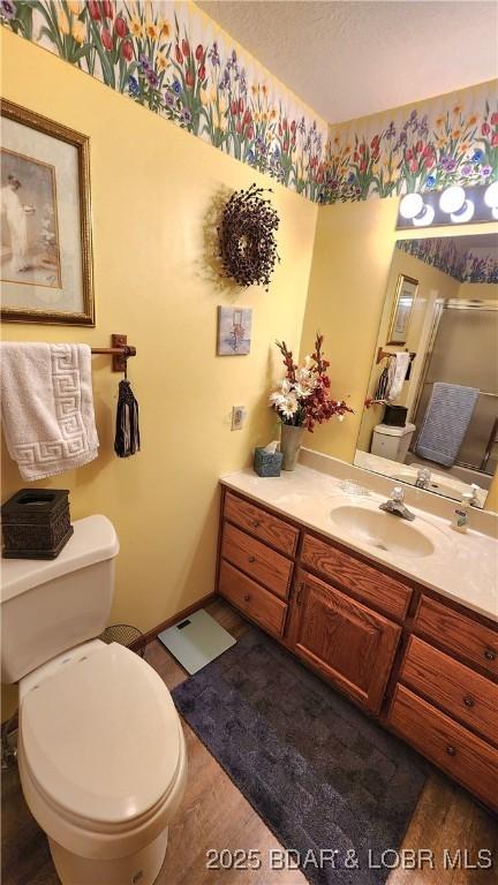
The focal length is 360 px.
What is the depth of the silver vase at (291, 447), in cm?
186.3
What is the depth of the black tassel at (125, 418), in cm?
121.5
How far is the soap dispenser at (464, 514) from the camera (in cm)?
148.1
